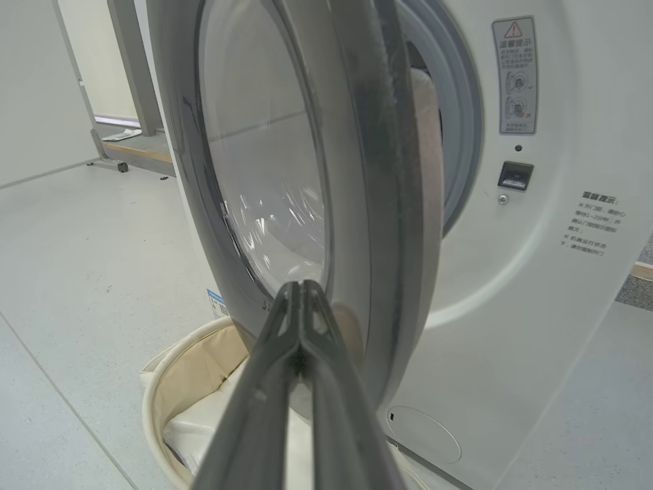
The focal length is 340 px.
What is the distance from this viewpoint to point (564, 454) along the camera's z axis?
1.879 feet

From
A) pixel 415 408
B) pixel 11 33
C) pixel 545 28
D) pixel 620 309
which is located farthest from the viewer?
pixel 11 33

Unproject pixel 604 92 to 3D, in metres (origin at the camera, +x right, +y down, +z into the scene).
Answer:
(0.187, -0.102, 0.231)

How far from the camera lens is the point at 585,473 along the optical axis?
21.50 inches

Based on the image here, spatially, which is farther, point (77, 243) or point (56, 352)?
point (77, 243)

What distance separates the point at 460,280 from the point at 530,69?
0.672 feet

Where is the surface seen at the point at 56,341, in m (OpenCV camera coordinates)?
(-0.666, 0.241, 0.765)

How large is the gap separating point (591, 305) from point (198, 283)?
3.001ft

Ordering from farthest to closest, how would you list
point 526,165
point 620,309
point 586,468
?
1. point 620,309
2. point 586,468
3. point 526,165

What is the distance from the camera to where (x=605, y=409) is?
0.645 meters

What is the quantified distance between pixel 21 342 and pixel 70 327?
11.2 centimetres

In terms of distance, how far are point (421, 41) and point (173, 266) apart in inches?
39.36

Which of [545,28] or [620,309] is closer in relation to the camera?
[545,28]

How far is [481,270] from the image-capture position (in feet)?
1.156

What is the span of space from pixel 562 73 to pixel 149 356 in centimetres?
84.2

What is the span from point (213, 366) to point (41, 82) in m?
2.258

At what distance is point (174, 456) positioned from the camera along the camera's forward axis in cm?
44.1

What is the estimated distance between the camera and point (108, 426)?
583mm

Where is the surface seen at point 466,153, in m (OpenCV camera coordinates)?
(0.125, -0.082, 0.310)

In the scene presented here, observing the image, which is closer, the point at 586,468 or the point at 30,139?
the point at 586,468

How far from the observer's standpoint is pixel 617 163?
243 mm

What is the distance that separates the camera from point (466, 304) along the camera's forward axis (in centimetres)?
37.1

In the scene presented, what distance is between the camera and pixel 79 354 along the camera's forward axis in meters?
0.730
